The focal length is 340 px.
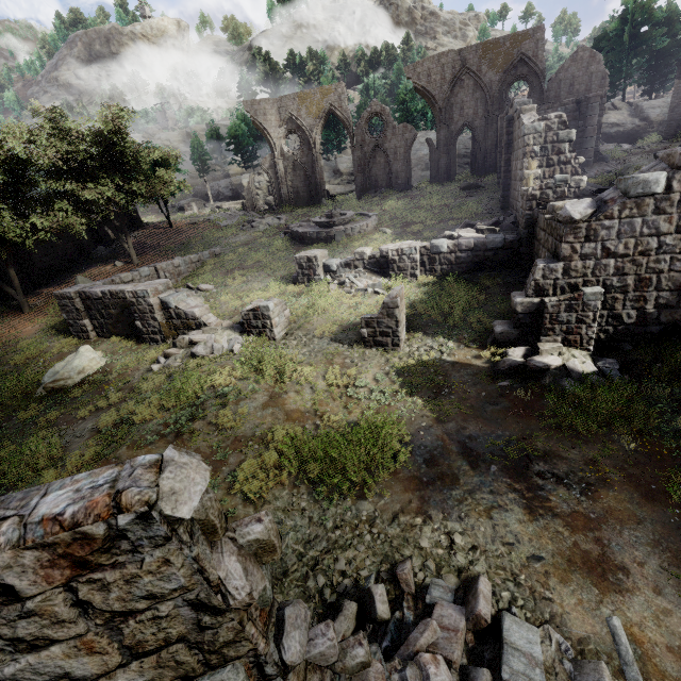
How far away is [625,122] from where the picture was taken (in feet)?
115

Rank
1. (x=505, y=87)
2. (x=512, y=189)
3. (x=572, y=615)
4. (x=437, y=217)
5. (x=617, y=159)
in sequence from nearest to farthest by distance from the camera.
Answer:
(x=572, y=615)
(x=512, y=189)
(x=437, y=217)
(x=617, y=159)
(x=505, y=87)

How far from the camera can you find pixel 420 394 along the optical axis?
31.6 feet

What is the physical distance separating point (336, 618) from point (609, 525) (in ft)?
16.0

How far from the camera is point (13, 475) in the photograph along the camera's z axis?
825cm

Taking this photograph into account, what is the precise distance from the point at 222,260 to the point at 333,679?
912 inches

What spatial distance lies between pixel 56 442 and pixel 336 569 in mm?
8249

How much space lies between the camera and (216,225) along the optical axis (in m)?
33.0

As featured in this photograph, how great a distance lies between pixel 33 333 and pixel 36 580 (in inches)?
865

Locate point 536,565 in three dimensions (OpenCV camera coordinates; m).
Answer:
(3.20, 3.67, 5.55)

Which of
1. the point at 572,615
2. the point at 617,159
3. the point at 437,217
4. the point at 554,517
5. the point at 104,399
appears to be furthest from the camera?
the point at 617,159

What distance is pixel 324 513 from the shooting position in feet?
22.9

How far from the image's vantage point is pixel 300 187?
115ft

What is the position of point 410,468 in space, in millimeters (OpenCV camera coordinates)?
(1547, 2846, 7559)

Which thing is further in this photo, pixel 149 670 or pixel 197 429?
pixel 197 429

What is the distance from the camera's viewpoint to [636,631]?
4.67 metres

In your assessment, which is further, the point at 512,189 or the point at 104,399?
the point at 512,189

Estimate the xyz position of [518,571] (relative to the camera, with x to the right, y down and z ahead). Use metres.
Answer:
(2.89, 3.75, 5.51)

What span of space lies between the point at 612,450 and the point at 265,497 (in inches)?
288

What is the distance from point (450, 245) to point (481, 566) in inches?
471

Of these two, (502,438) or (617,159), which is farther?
(617,159)

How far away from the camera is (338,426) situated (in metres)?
8.93

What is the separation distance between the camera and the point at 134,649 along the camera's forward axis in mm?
2115
